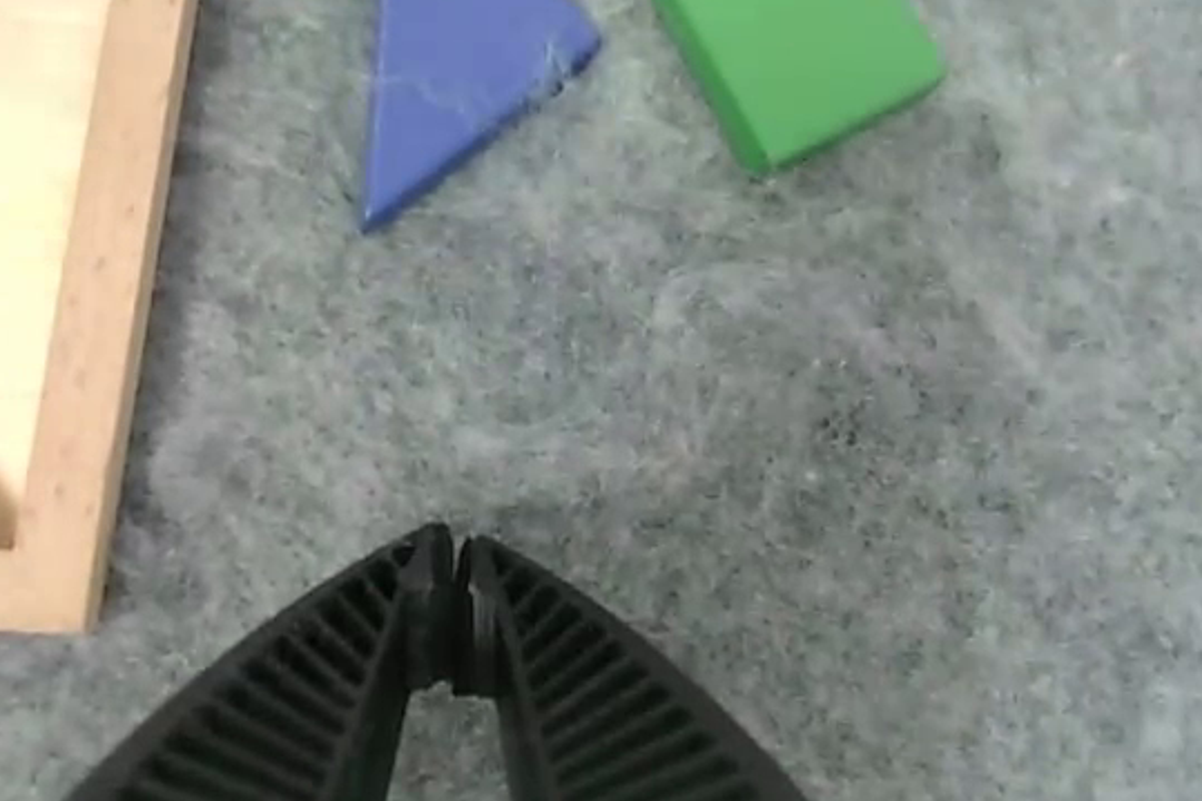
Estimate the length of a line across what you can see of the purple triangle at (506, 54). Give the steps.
Physical size ~ 3.4 cm
Edges: (374, 45), (588, 60)
Size in pixels = sqrt((588 - 374)**2 + (60 - 45)**2) = 215 px
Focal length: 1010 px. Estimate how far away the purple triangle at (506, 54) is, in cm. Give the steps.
Depth = focal length * physical size / size in pixels = 1010 * 3.4 / 215 = 16.0 cm
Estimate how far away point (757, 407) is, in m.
0.162
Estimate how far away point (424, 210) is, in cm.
15.7
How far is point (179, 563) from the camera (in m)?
0.143
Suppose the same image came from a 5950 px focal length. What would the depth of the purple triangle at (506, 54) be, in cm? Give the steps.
Depth = focal length * physical size / size in pixels = 5950 * 3.4 / 215 = 94.1 cm
